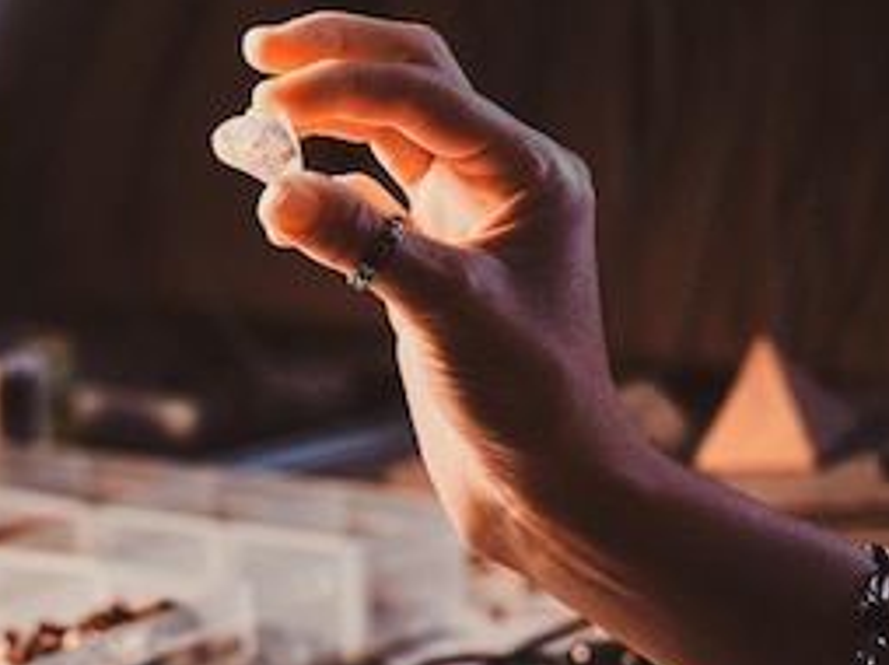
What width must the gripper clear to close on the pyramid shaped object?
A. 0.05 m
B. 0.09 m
A

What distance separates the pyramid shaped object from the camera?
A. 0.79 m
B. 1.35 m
B

